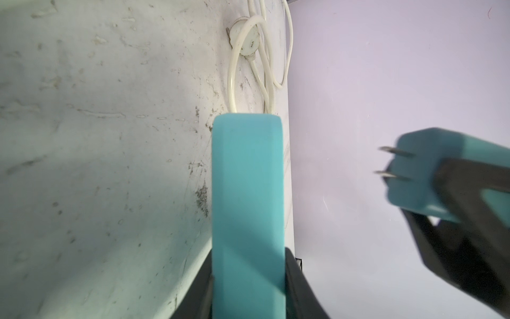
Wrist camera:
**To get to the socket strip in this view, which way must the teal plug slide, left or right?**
Left.

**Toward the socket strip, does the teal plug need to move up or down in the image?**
Up.

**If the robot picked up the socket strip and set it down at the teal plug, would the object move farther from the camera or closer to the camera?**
Closer.

